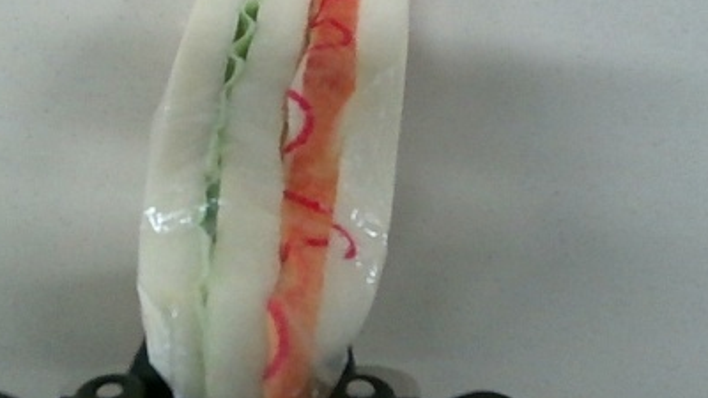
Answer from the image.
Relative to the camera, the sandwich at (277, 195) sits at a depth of 4.7 inches.
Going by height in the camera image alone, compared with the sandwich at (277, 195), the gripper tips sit lower.
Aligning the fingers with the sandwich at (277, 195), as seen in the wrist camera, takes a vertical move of 1.8 inches up.
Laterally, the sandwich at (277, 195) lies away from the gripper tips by 0.3 inches right.
